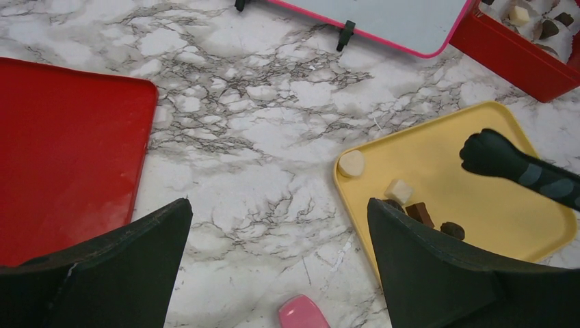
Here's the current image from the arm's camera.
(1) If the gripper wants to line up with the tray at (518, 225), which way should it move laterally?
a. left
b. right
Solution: b.
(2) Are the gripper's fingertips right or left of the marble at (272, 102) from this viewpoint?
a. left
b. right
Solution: b.
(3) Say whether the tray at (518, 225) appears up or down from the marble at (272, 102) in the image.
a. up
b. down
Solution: b.
